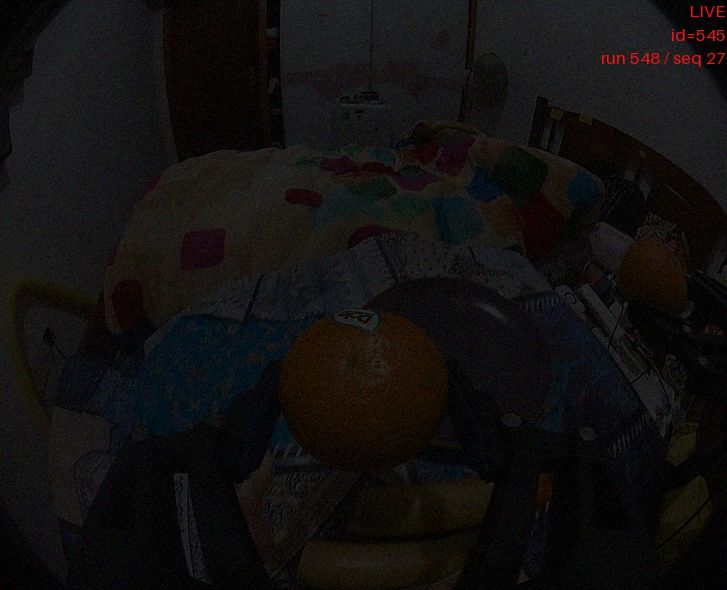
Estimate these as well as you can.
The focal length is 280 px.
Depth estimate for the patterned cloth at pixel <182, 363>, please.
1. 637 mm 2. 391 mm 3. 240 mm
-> 3
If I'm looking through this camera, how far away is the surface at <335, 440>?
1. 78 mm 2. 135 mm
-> 1
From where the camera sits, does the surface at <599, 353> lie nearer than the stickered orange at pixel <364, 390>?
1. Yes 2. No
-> 2
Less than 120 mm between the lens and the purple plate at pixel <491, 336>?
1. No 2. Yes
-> 1
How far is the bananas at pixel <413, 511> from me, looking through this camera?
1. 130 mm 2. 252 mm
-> 1
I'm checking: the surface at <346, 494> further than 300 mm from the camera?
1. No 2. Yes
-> 1
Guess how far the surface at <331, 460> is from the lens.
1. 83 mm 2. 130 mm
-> 1
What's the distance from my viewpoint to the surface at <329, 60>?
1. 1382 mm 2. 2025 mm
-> 1
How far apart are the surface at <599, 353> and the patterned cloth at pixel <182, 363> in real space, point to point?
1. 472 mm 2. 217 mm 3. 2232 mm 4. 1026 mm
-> 1
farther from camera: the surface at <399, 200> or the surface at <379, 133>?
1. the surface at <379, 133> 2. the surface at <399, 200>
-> 1
